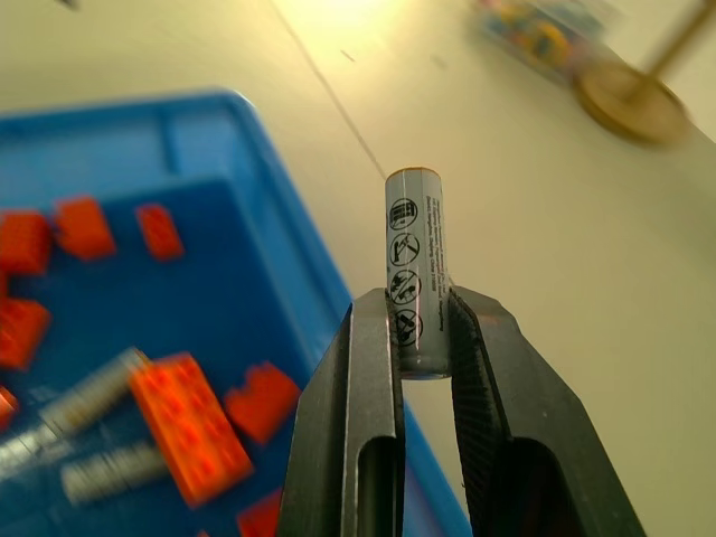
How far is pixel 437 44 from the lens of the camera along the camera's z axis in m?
0.459

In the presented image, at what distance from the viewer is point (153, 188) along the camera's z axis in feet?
0.890

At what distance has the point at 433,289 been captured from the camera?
9.6 centimetres

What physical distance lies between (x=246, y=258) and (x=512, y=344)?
0.207m

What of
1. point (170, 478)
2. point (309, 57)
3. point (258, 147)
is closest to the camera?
point (170, 478)

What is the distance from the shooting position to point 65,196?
0.819 ft

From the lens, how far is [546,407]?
63 mm

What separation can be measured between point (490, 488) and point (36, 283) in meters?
0.255

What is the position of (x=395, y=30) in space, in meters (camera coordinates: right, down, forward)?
(0.045, -0.248, 0.456)

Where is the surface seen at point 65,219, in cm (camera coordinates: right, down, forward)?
(-15.9, -2.7, 24.3)

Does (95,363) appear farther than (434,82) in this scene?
No

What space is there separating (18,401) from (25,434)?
0.055 feet

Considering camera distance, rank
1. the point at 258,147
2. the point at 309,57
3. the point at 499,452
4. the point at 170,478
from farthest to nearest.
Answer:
the point at 309,57, the point at 258,147, the point at 170,478, the point at 499,452

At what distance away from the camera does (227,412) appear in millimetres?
215

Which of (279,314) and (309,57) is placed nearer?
(279,314)

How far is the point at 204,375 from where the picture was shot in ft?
0.731

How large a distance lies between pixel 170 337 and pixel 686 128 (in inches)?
21.67

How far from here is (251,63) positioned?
0.379 m

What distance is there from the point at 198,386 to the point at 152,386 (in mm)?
21

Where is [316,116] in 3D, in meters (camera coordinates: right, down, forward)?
(-0.029, -0.123, 0.357)

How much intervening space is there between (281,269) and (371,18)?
0.339 m

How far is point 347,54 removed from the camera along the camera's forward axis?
16.38 inches
